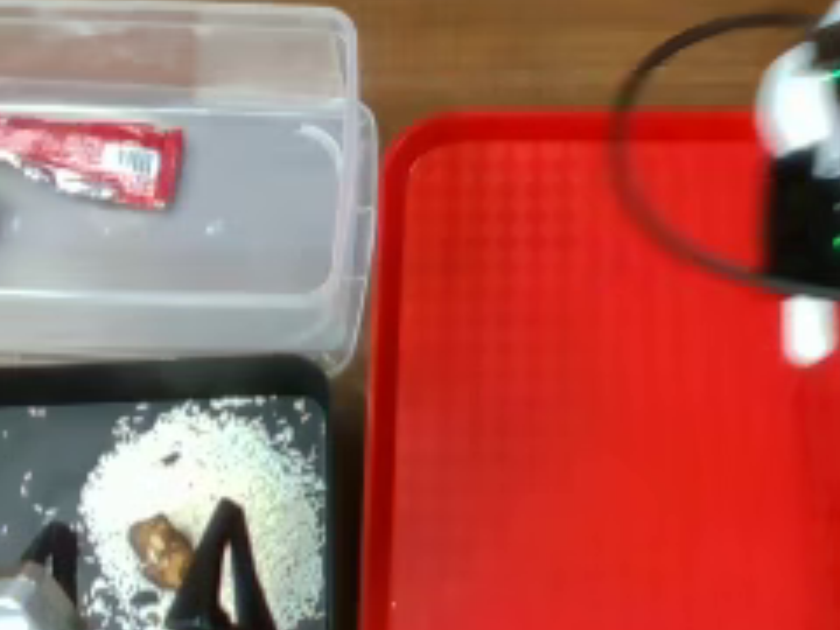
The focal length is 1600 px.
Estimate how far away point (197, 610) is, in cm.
67.6
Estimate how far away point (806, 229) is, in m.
0.723
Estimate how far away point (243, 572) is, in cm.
72.8
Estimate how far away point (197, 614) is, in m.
0.675
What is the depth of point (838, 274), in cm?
73.2
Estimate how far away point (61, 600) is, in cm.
76.5
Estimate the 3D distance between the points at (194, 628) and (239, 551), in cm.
6.3
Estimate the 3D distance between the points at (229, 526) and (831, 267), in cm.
29.8
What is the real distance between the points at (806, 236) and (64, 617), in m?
0.394
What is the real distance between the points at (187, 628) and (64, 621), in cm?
12.2
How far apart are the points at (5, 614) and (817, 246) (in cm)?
40.6
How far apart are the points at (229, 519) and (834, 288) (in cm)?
29.6
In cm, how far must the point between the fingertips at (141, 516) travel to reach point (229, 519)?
5.4
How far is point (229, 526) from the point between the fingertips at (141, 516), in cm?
5.5
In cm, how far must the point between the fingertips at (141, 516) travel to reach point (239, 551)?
5.8
